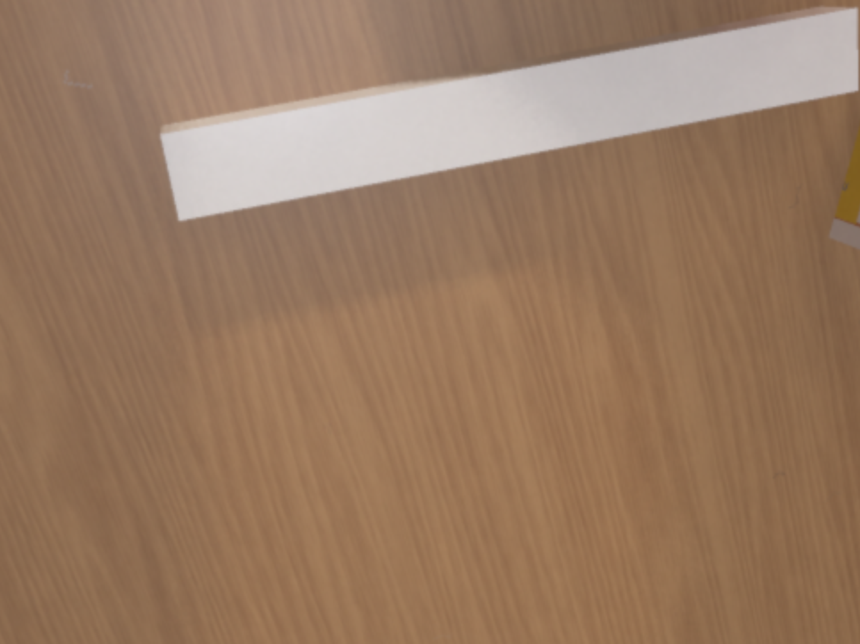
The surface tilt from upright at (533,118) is 90°.
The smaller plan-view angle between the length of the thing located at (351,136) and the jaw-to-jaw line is 10°.
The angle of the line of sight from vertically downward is 22°.
